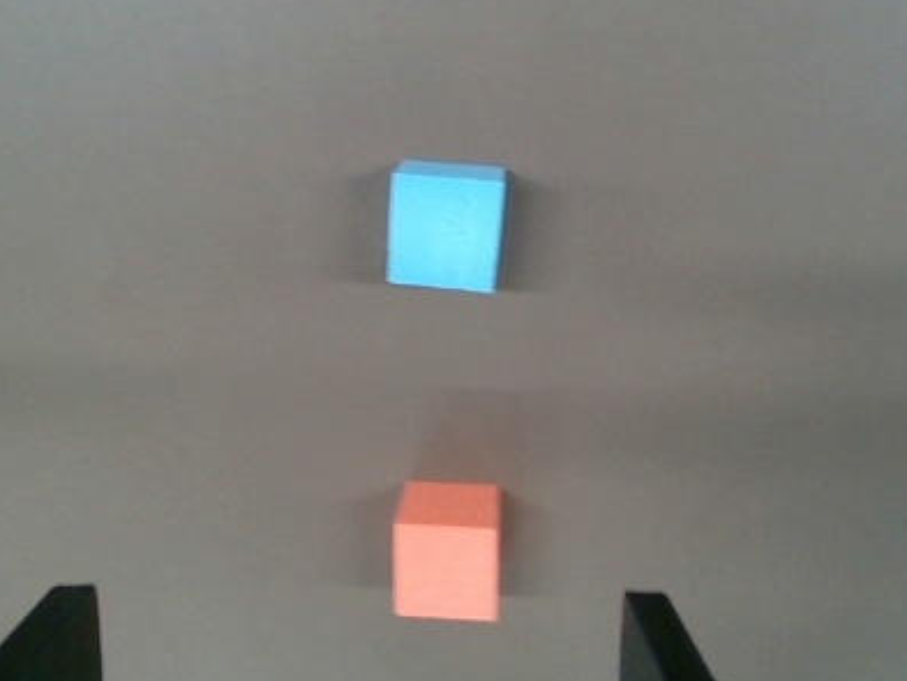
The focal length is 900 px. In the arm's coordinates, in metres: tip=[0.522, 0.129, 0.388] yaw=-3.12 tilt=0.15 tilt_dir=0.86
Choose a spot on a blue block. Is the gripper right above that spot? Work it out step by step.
Blue block: at (446, 220)
Going straight down, the gripper lands at: (463, 259)
Offset right in the picture ≈ -0.009 m
Offset up in the picture ≈ 0.021 m
Picture right, in the arm's axes = (cos(yaw), sin(yaw)) = (cos(-3.12), sin(-3.12)) = (-1.000, -0.022)
Picture up, in the arm's axes = (-sin(yaw), cos(yaw)) = (0.022, -1.000)
Move = offset right × picture right + offset up × picture up = -0.009 × (-1.000, -0.022) + 0.021 × (0.022, -1.000) = (0.009, -0.021) m
Goal = tip + move = (0.522, 0.129) + (0.009, -0.021) = (0.531, 0.108) m
Length of the move = √(0.009² + (-0.021)²) = 0.023 m
Lined up (within 0.02 m)? 0.023 ≥ 0.02, so no
